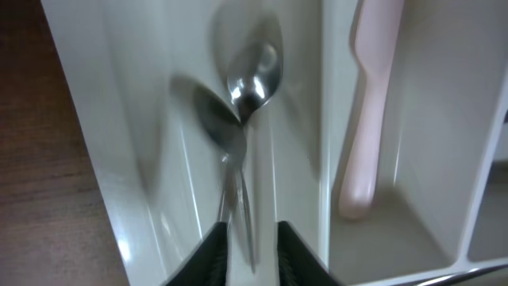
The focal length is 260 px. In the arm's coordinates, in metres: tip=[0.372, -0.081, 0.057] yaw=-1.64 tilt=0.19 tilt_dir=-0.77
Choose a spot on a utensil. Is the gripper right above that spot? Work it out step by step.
Utensil: at (382, 12)
Where the gripper would land: (240, 166)
Error right in the image ~ 0.076 m
Error up in the image ~ 0.086 m
Image right, in the arm's axes = (cos(yaw), sin(yaw)) = (cos(-1.64), sin(-1.64)) = (-0.069, -0.998)
Image up, in the arm's axes = (-sin(yaw), cos(yaw)) = (0.998, -0.069)
Move = error right * image right + error up * image up = 0.076 * (-0.069, -0.998) + 0.086 * (0.998, -0.069) = (0.081, -0.082) m
New position = tip + move = (0.372, -0.081) + (0.081, -0.082) = (0.453, -0.163) m
Length of the move = sqrt(0.081**2 + (-0.082)**2) = 0.115 m
Lined up (within 0.02 m)? 0.115 >= 0.02, so no
